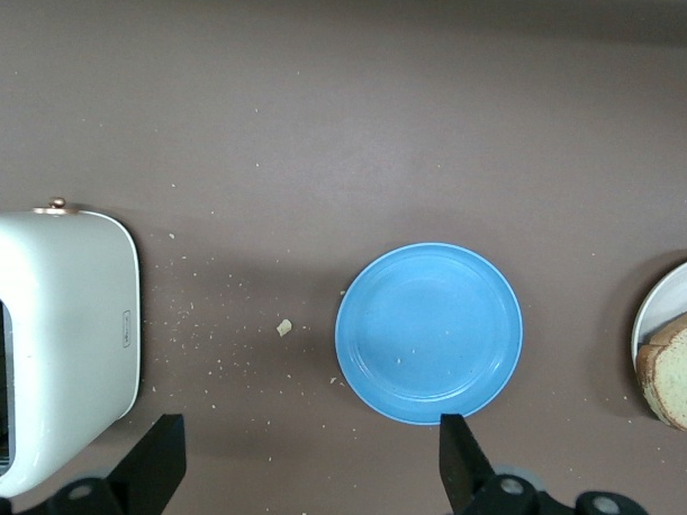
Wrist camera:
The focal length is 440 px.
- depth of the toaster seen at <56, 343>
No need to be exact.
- 33 centimetres.
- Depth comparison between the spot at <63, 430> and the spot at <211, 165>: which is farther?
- The spot at <211, 165>.
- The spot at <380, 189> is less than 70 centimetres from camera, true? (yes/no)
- Yes.
